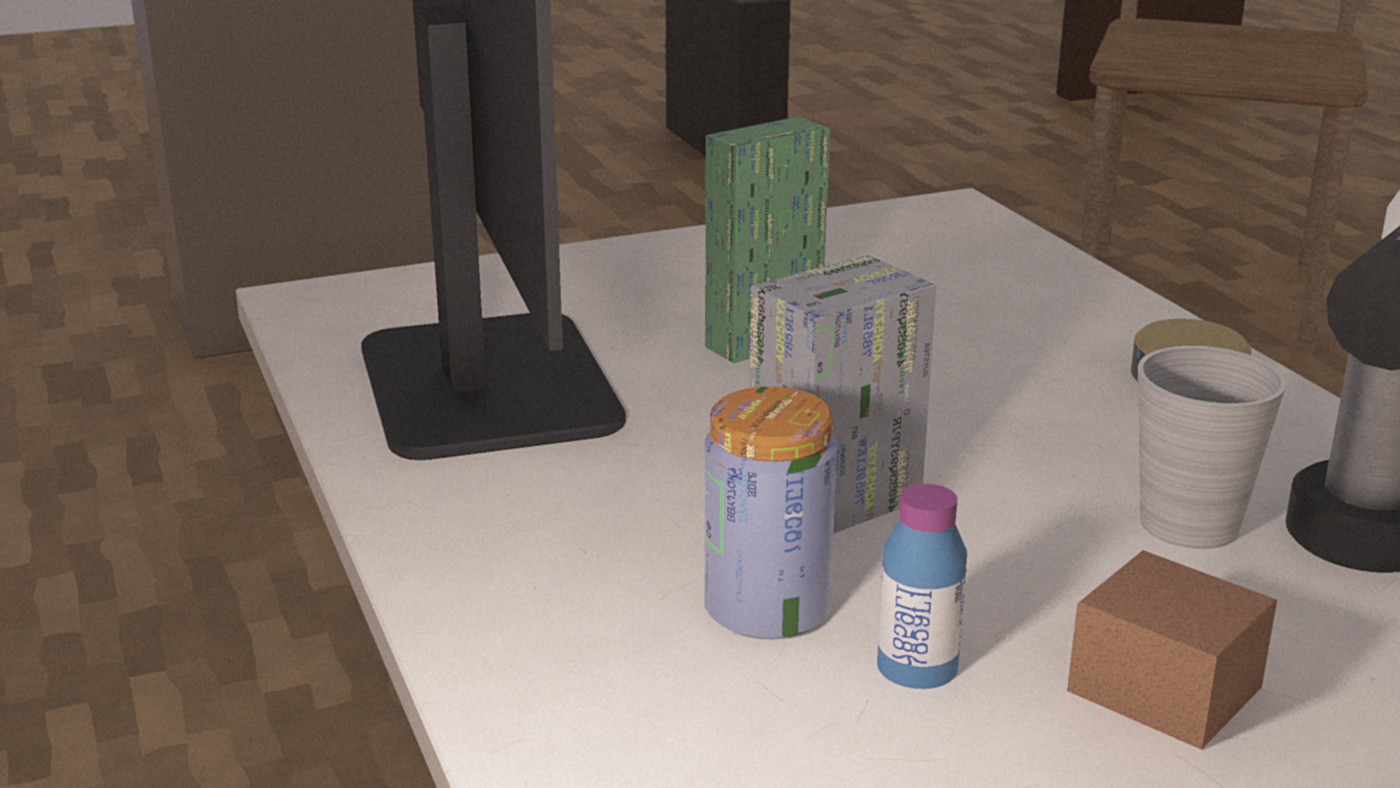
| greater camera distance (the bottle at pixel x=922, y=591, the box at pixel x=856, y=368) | The box. |
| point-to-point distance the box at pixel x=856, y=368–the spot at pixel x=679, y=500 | 16.0 cm. |
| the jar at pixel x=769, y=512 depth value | 91.3 cm. |
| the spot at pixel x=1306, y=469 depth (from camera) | 106.9 cm. |
